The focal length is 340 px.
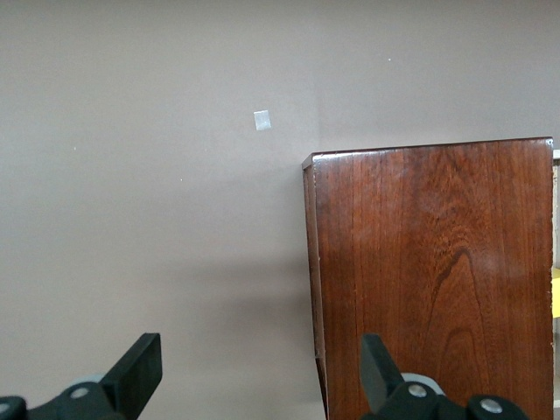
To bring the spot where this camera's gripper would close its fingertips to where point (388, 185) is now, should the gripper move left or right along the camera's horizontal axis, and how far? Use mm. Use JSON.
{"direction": "right", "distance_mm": 122}

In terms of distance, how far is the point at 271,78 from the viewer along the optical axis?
55.0 cm

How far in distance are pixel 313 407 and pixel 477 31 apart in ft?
2.277

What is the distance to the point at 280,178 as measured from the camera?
56.5 centimetres

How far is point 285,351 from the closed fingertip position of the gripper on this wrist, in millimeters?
464

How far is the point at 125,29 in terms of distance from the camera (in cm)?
54.0

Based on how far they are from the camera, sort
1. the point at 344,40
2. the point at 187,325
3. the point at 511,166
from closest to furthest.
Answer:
the point at 511,166 → the point at 344,40 → the point at 187,325

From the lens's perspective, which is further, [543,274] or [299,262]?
[299,262]

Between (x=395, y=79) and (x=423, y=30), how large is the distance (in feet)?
0.289

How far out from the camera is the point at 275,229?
57.3 cm

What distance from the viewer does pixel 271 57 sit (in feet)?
1.793

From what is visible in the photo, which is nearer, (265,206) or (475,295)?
(475,295)

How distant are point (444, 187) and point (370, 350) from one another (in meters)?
0.276

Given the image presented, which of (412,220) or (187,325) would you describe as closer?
(412,220)

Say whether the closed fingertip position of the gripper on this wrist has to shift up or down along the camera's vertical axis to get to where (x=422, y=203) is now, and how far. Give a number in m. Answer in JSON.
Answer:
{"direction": "up", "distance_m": 0.073}

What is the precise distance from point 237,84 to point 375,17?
24.7 cm

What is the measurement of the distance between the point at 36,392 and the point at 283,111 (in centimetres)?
65.4

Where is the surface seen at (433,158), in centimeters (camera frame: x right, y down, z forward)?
(15.9, -5.8, 35.5)

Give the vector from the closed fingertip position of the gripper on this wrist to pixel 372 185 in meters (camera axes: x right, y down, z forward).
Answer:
(0.105, -0.093, 0.194)

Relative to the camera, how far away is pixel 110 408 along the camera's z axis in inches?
3.71

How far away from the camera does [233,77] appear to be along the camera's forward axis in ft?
1.801

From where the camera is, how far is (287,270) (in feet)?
1.901

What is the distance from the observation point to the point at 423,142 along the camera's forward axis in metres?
0.562

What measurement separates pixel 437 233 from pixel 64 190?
0.573 m

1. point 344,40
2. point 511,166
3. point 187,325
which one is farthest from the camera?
point 187,325

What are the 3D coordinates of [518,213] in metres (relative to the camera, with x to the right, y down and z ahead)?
(0.253, 0.000, 0.361)

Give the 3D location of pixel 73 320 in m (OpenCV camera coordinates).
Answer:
(-0.365, 0.186, 0.586)
